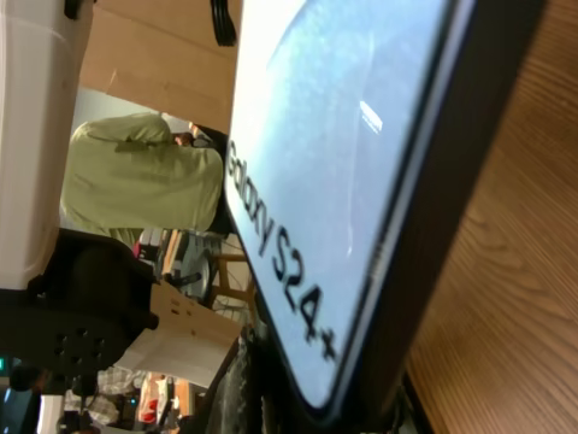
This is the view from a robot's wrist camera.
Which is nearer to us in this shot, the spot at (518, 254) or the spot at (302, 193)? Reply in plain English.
The spot at (302, 193) is nearer.

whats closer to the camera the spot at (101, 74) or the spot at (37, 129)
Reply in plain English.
The nearer one is the spot at (37, 129).

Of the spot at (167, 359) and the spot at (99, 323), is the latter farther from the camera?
no

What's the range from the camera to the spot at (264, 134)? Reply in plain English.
About 7.7 cm from the camera.

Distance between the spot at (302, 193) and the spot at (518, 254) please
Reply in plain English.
Somewhere around 41.3 cm.

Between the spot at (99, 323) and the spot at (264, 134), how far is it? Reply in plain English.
It comes to 24.5 cm.

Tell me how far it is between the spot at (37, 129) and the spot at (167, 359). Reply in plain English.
Estimated: 20.8 cm.

